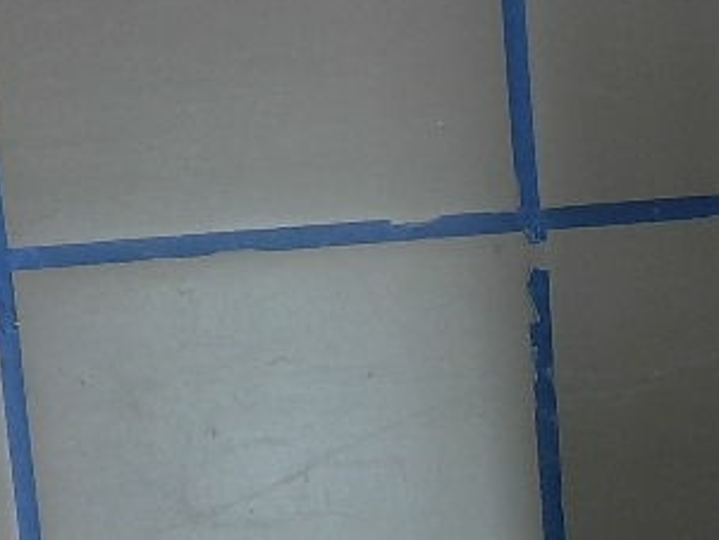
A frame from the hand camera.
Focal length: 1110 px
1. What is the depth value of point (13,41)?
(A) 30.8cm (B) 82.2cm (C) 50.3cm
(C) 50.3cm
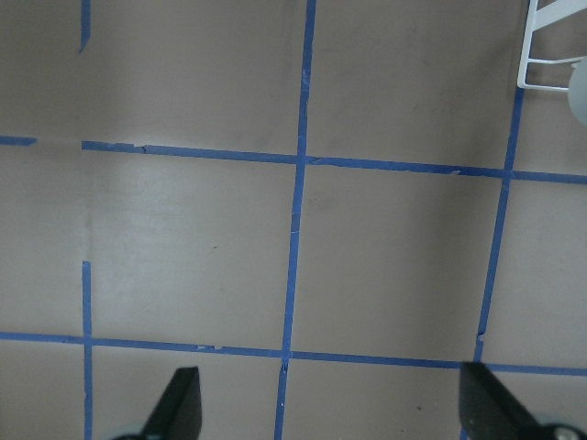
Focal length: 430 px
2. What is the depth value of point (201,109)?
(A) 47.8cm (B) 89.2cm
(A) 47.8cm
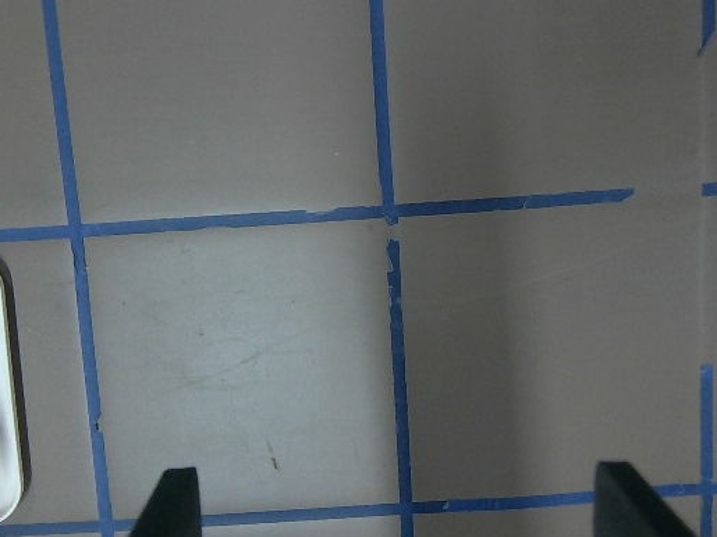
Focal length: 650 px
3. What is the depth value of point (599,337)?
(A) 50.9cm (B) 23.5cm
(A) 50.9cm
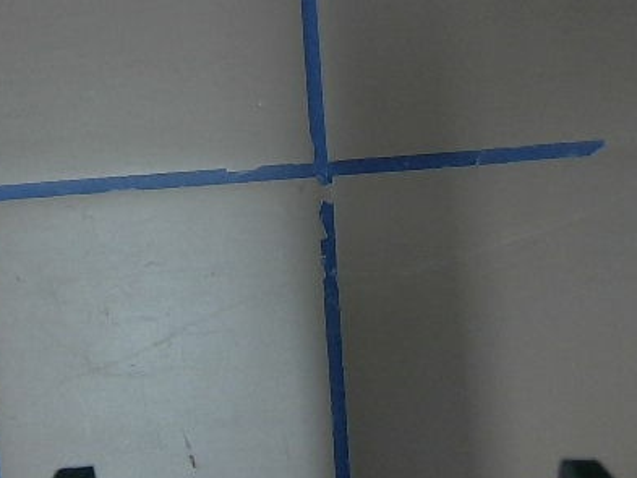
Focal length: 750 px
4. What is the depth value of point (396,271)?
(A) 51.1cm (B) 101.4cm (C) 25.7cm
(A) 51.1cm
